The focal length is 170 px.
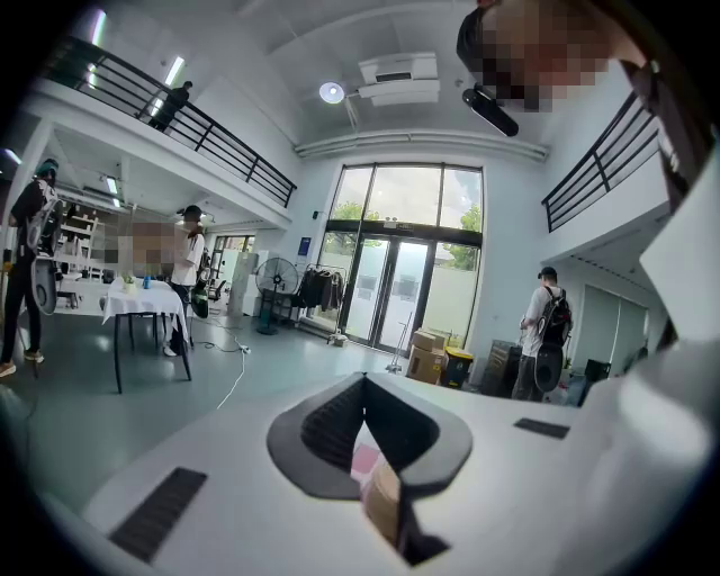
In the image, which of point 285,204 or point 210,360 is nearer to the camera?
point 210,360

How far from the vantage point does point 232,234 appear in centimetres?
558.6

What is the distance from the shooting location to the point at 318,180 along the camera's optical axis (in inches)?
160.89

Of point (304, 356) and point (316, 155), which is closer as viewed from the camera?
point (304, 356)

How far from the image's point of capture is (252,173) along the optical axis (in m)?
3.083

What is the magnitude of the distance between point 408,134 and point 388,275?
3.251 meters

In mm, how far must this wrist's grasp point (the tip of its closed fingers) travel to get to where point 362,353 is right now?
3177

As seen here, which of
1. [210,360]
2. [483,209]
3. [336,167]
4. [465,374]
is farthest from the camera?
[336,167]

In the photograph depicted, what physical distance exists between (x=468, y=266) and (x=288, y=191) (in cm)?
492.0

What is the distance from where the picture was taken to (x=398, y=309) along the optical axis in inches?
134.72

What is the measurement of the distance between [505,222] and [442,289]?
1890mm

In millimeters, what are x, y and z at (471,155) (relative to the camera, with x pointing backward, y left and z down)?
(-2790, -2509, -2982)

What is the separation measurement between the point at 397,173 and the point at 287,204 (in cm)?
308.9

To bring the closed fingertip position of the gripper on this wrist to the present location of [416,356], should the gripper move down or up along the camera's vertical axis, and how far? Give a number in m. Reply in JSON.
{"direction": "down", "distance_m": 0.984}

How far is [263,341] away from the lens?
2575 millimetres

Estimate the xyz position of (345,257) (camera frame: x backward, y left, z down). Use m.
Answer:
(-3.927, 0.327, -0.745)

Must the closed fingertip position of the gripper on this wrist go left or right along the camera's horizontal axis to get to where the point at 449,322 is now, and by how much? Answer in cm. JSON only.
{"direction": "right", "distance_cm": 175.1}

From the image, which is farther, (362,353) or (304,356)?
(362,353)

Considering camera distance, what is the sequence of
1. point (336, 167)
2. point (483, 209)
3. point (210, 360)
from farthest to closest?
point (336, 167) → point (483, 209) → point (210, 360)

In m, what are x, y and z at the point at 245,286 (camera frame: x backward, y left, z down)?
(-4.021, 3.040, -0.062)

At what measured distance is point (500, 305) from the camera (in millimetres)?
2540

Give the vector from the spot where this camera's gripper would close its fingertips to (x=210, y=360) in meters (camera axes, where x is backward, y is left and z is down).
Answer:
(-1.396, 1.743, 0.787)

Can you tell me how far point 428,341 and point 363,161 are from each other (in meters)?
4.557

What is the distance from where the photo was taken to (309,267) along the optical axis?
12.635 feet

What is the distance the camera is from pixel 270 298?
3.797 m

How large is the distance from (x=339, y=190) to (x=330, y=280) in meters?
2.613

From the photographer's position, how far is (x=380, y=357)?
3061mm
